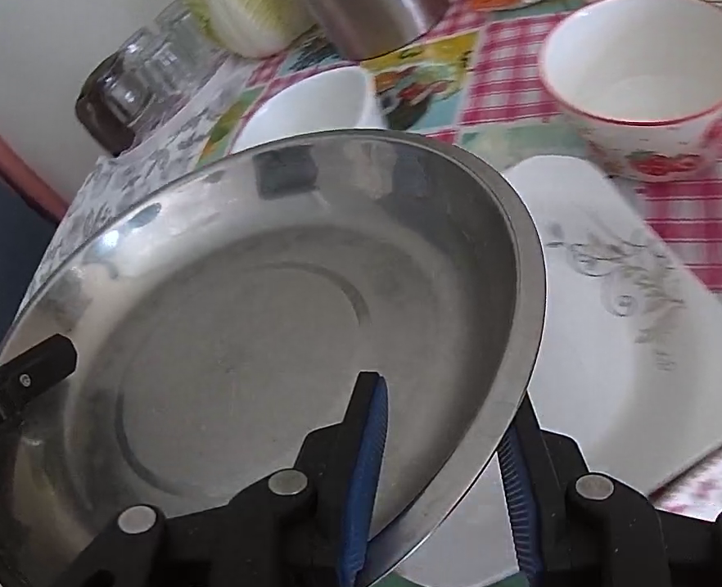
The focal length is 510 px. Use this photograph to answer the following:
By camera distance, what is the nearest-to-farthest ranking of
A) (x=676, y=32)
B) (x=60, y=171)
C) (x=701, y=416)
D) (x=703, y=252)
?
1. (x=701, y=416)
2. (x=703, y=252)
3. (x=676, y=32)
4. (x=60, y=171)

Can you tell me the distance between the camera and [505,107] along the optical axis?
306mm

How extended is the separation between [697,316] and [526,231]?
0.096 meters

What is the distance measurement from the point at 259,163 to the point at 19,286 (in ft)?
4.697

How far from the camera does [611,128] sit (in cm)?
18.9

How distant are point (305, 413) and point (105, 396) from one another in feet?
0.337

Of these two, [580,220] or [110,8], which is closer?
[580,220]

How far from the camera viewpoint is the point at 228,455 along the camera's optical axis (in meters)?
0.161

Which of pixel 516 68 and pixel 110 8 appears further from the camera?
pixel 110 8

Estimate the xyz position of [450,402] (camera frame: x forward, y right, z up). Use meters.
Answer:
(0.141, 0.025, -0.032)

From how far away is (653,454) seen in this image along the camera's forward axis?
15.4 centimetres

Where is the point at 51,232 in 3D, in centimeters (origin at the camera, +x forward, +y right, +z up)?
(135.9, -97.9, 16.7)

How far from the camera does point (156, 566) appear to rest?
2.58 inches

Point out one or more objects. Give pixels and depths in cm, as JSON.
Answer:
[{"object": "white oblong plate", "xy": [639, 327], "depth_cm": 19.1}, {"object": "red-rimmed bowl", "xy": [647, 74], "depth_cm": 24.9}, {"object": "steel plate", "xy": [263, 319], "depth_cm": 19.5}]

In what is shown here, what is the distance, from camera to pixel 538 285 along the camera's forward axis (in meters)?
0.118

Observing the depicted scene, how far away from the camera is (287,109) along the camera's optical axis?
34.5 centimetres

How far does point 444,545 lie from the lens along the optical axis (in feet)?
0.570

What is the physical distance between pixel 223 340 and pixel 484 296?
0.349ft
